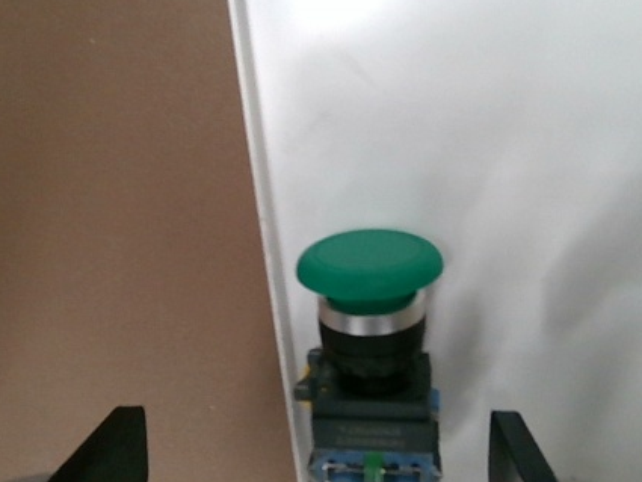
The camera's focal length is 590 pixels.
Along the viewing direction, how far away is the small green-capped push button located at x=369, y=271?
6.1 inches
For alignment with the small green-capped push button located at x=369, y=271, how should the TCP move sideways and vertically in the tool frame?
right 0.5 inches, up 1.8 inches
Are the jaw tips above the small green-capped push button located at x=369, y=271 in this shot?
no
